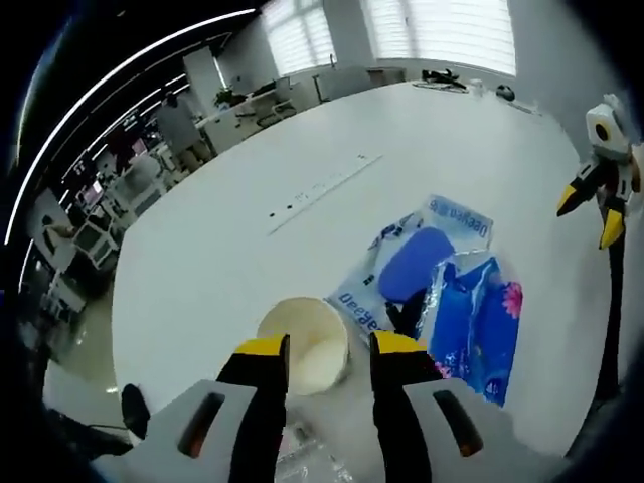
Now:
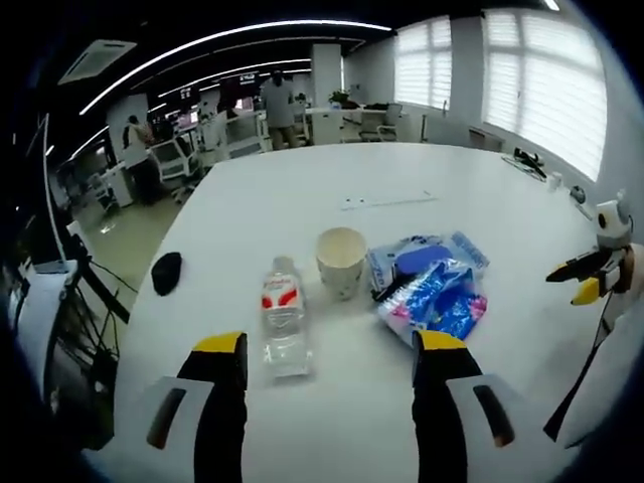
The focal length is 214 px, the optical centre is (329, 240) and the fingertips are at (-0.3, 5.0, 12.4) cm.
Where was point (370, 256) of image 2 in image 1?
[345, 300]
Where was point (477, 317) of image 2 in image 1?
[517, 312]
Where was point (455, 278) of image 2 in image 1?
[480, 282]
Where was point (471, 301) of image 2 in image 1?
[504, 295]
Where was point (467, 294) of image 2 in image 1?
[497, 290]
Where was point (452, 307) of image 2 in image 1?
[487, 319]
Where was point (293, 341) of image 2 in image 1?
[303, 467]
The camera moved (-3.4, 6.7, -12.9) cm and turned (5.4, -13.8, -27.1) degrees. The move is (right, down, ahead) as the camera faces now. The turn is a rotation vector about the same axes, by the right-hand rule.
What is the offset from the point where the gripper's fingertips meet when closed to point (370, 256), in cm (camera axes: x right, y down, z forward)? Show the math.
In image 1: (345, 300)
Lens distortion: small
With the camera's turn undone = (345, 300) rotated by (-5.4, 13.8, 27.1) degrees = (362, 337)
Parallax in y = 337 - 256 = 81 px
Pixels from centre = 337 - 240 = 97 px
Depth = (focal length * move down - pixels from centre * move ahead) / parallax = (214 * 6.7 - 97 * (-12.9)) / 81 = (1433.8 - (-1251.3)) / 81 = 2685.1 / 81 = 33.1 cm
Right of the camera: about 6.5 cm
Down from the camera: about 2.4 cm
Offset = (right, down, depth) - fingertips = (6.5, 2.4, 33.1) - (-0.3, 5.0, 12.4) = (6.8, -2.6, 20.7) cm
Is that point where the fingertips would close? no
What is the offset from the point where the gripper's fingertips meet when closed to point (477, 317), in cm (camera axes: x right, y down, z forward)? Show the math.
In image 1: (517, 312)
Lens distortion: too large to triangulate
Depth by eye: about 22.0 cm
Right of the camera: about 19.7 cm
Down from the camera: about 10.2 cm
Offset = (right, down, depth) - fingertips = (19.7, 10.2, 22.0) - (-0.3, 5.0, 12.4) = (20.0, 5.2, 9.6) cm
Is that point where the fingertips would close? no
